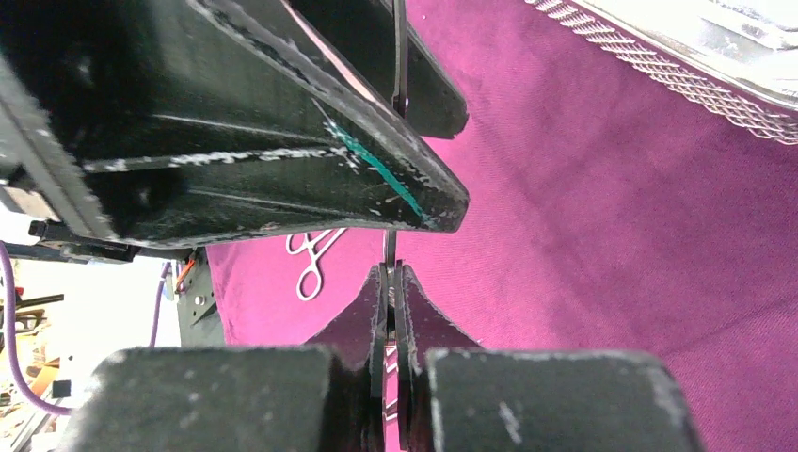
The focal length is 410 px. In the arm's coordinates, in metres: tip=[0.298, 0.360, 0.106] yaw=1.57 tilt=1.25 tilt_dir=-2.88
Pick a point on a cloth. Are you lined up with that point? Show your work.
Cloth: pixel (622, 249)
Going straight down, the gripper lands at: (392, 273)
Offset right in the picture ≈ 0.062 m
Offset up in the picture ≈ 0.016 m
Picture right, in the arm's axes = (cos(yaw), sin(yaw)) = (cos(1.57), sin(1.57)) = (0.001, 1.000)
Picture up, in the arm's axes = (-sin(yaw), cos(yaw)) = (-1.000, 0.001)
Move = offset right · picture right + offset up · picture up = 0.062 · (0.001, 1.000) + 0.016 · (-1.000, 0.001) = (-0.016, 0.062) m
Goal = tip + move = (0.298, 0.360) + (-0.016, 0.062) = (0.282, 0.422) m
Distance to move = √((-0.016)² + 0.062²) = 0.064 m
Lined up (within 0.02 m)? 0.064 ≥ 0.02, so no
